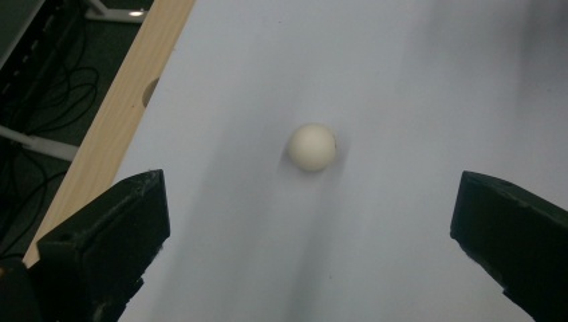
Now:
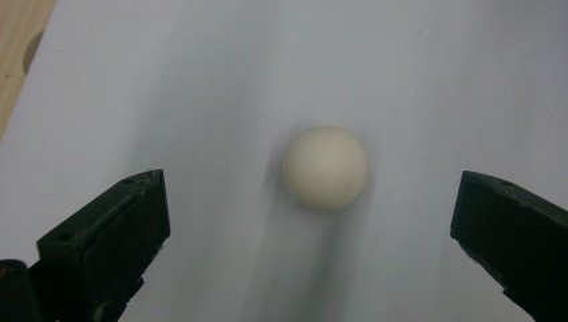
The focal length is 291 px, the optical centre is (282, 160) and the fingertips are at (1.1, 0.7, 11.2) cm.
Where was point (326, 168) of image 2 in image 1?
[305, 148]
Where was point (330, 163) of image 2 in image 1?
[308, 144]
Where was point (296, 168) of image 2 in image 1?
[293, 149]
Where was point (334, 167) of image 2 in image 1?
[311, 147]
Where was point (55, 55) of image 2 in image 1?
[164, 93]
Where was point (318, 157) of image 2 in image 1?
[302, 142]
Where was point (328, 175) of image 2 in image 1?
[306, 151]
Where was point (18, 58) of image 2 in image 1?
[140, 95]
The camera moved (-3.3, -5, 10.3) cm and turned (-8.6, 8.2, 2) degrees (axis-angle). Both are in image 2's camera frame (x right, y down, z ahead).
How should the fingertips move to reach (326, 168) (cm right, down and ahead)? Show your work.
Same point in image 1: (305, 148)
Lens distortion: small
Without the rotation = (305, 148) rotated by (8.6, -8.2, -2) degrees = (262, 104)
Shift in x = 262 - 326 = -64 px
Pixels from centre = 262 - 282 = -20 px
Depth = (focal length * move right - pixels from centre * move ahead) / shift = (291 * (-3.3) - (-20) * 10.3) / (-64) = (-960.3 - (-206)) / (-64) = -754.3 / (-64) = 11.8 cm
Right of the camera = (x - centre x) * depth / focal length = (326 - 282) * 11.8 / 291 = 1.8 cm
Down from the camera = (y - centre y) * depth / focal length = (168 - 160) * 11.8 / 291 = 0.3 cm
From the fingertips = (right, down, depth) - fingertips = (1.8, 0.3, 11.8) - (1.1, 0.7, 11.2) = (0.7, -0.4, 0.6) cm
If I closed now, would that point be between the fingertips? maybe
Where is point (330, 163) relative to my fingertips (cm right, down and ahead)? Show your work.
Same point in image 1: (308, 144)
Lens distortion: small
Without the rotation = (308, 144) rotated by (8.6, -8.2, -2) degrees = (265, 99)
Shift in x = 265 - 330 = -65 px
Pixels from centre = 265 - 282 = -17 px
Depth = (focal length * move right - pixels from centre * move ahead) / shift = (291 * (-3.3) - (-17) * 10.3) / (-65) = (-960.3 - (-175.1)) / (-65) = -785.2 / (-65) = 12.1 cm
Right of the camera = (x - centre x) * depth / focal length = (330 - 282) * 12.1 / 291 = 2.0 cm
Down from the camera = (y - centre y) * depth / focal length = (163 - 160) * 12.1 / 291 = 0.1 cm
From the fingertips = (right, down, depth) - fingertips = (2.0, 0.1, 12.1) - (1.1, 0.7, 11.2) = (0.9, -0.6, 0.9) cm
If I closed now, would that point be between the fingertips? maybe
